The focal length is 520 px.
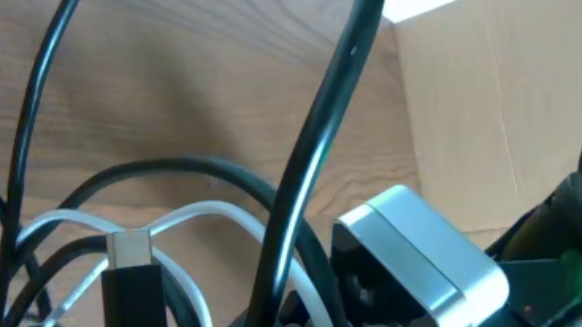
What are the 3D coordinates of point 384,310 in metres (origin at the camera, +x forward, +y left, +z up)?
(0.126, -0.023, -0.037)

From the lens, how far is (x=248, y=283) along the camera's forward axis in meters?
0.512

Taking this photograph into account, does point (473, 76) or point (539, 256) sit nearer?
point (539, 256)

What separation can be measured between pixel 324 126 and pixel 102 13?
390mm

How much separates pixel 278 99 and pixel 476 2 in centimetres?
46.6

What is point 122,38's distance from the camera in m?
0.446

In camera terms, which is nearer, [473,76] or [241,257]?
[241,257]

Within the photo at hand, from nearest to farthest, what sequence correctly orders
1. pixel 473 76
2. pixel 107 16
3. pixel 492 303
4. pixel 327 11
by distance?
pixel 492 303 → pixel 107 16 → pixel 327 11 → pixel 473 76

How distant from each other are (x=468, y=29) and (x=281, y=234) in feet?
2.885

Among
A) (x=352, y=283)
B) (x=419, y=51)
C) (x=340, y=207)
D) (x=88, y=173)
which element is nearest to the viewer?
(x=352, y=283)

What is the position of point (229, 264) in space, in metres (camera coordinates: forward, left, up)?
(0.496, 0.057, -0.096)

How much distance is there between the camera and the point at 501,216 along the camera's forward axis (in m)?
0.837

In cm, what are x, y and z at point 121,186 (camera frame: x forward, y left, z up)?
(41.6, 13.1, -1.8)

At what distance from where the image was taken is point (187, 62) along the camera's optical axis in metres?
0.504

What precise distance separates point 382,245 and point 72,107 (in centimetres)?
33.6

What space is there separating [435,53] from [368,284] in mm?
852

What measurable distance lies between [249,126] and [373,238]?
447 mm

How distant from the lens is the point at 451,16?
895mm

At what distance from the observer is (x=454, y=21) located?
2.920 ft

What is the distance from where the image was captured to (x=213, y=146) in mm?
509

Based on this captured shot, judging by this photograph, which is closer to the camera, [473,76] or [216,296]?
[216,296]

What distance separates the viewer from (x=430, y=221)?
0.123m

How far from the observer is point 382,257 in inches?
4.65
